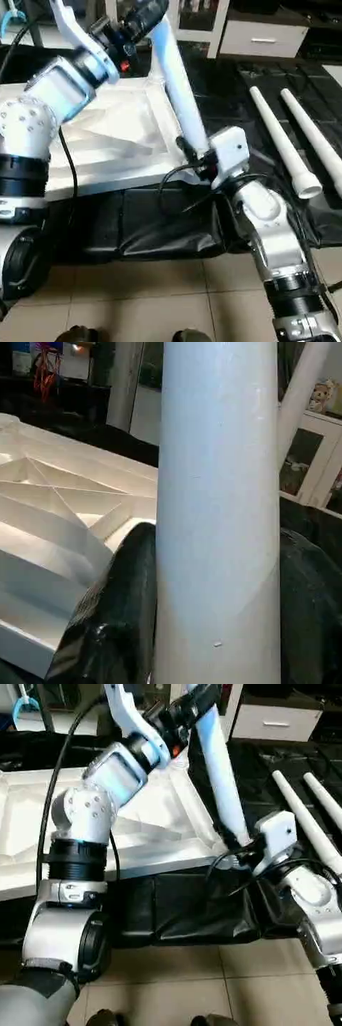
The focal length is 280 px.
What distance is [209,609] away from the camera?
0.252 feet

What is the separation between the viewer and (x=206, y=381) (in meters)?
0.085

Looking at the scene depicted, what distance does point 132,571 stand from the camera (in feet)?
0.246

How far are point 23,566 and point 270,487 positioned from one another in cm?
18.6

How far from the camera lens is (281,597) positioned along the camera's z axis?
0.268 feet

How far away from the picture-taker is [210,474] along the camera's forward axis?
3.17 inches

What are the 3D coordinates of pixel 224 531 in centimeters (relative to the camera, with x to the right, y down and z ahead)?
(1.5, 0.5, 7.8)

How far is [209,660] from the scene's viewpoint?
0.255ft

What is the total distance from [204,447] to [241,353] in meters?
0.033

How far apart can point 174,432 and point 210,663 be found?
0.069 meters

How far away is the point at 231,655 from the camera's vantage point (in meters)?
0.077

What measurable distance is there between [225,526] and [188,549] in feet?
0.040

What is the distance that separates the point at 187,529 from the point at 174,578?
15mm

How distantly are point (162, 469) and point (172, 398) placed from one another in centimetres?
2.3

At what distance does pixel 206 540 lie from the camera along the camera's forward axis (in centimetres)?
7.9

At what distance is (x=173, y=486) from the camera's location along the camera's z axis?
8.6 centimetres

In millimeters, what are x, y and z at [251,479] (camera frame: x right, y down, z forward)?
(23, -10, 81)

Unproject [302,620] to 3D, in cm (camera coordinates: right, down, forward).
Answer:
(3.4, 2.8, 7.0)
